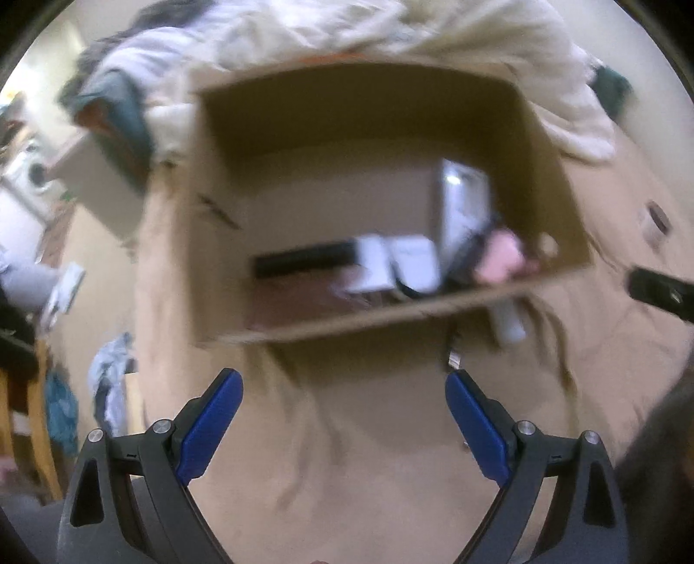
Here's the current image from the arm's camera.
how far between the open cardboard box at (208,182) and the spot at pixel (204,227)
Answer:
Approximately 0.039 meters.
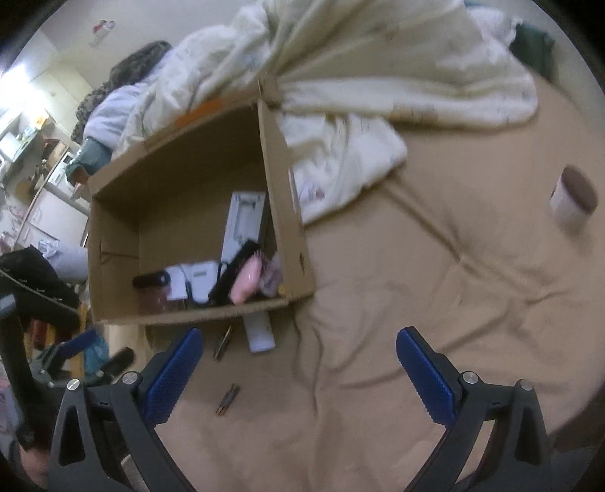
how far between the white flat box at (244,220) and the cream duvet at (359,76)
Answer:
Approximately 0.299 meters.
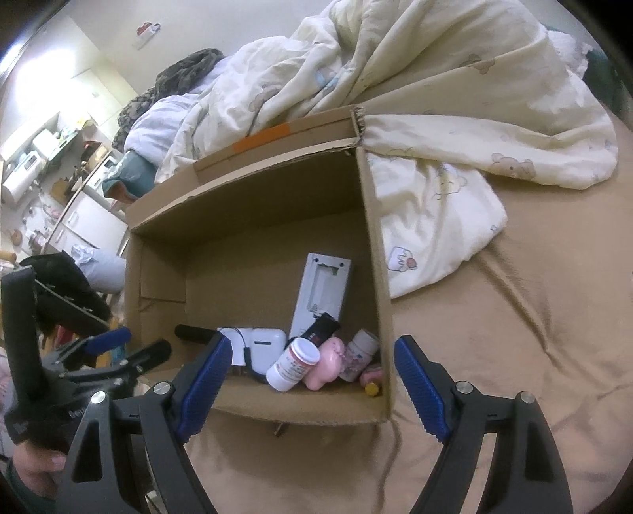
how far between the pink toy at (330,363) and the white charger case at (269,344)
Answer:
Approximately 0.081 meters.
